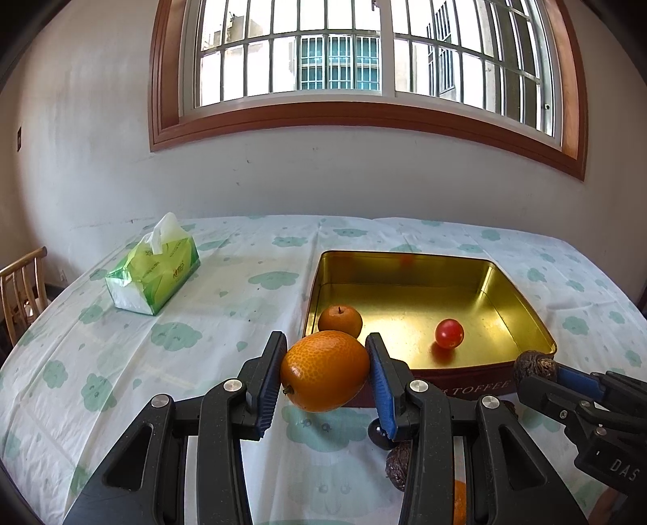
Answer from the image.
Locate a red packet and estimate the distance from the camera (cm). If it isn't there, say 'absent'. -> absent
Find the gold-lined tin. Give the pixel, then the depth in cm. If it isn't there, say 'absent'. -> <521, 311>, 21.3 cm
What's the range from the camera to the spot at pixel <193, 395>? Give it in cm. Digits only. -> 17.6
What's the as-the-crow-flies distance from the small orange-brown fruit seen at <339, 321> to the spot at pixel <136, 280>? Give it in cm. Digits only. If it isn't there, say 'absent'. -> 25.0
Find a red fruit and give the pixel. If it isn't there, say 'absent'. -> <449, 333>
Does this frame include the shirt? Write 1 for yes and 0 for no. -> 0
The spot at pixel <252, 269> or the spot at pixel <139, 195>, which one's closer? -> spot at pixel <252, 269>
